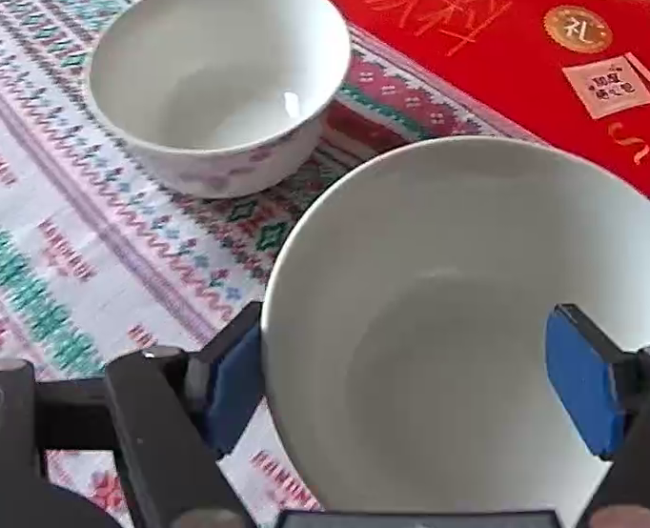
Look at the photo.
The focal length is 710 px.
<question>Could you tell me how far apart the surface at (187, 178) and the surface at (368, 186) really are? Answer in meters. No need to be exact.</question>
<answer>0.13 m</answer>
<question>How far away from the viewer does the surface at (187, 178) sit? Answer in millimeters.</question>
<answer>271 mm</answer>
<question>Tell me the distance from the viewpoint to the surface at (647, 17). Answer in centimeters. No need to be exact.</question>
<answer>38 cm</answer>
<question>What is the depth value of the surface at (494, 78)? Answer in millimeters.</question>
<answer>350 mm</answer>
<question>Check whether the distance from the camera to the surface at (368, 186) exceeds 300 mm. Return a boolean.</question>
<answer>False</answer>
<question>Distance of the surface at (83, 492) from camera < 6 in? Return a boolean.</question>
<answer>False</answer>
